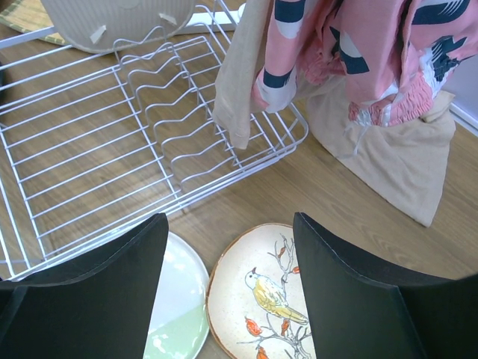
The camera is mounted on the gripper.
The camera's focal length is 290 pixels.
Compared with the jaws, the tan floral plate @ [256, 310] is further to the right in the image.
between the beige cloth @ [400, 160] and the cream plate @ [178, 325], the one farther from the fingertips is the beige cloth.
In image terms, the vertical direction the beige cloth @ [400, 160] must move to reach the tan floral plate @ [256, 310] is down.
